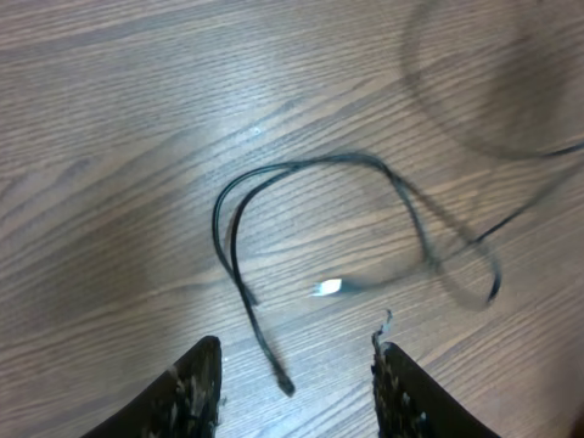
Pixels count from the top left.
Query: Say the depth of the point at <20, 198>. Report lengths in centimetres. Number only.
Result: 31
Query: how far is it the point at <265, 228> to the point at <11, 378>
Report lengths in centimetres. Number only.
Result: 24
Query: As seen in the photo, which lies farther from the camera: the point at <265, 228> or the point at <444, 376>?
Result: point at <444, 376>
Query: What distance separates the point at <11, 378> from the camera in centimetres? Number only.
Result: 32
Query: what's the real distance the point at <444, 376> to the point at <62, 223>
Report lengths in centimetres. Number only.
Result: 40
